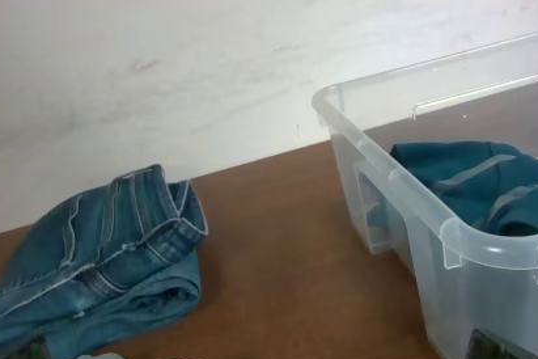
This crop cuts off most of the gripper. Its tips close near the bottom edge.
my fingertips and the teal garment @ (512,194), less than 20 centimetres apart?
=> No
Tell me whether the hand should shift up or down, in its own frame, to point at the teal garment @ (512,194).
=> Down
